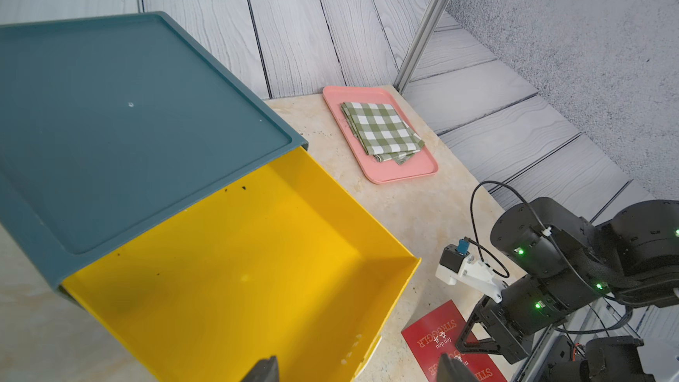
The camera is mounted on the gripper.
How far does the TCP still need to travel forward to reach the level of the red postcards? Report lengths in cm. Just the number.

22.2

how far in front of the tool tip is the yellow drawer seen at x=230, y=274, along the approach
Report lengths in cm. Just the number.

12.7

How should I move, left or right, to get my gripper in line with the yellow drawer?

left

What's the horizontal offset of the red postcards from the tool tip in this view? Report lengths in cm. Just the number. Positive means right.

12.7

